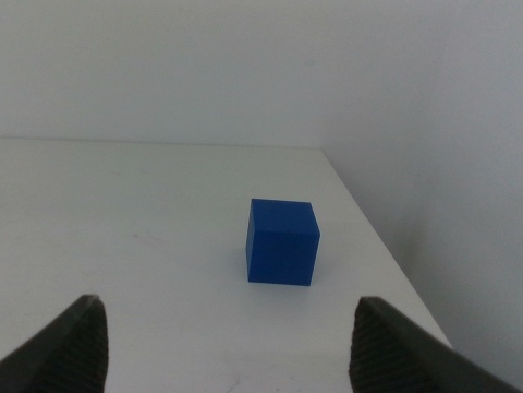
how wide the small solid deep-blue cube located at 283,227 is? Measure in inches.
2.1
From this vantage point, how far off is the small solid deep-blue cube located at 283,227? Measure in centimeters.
37.1
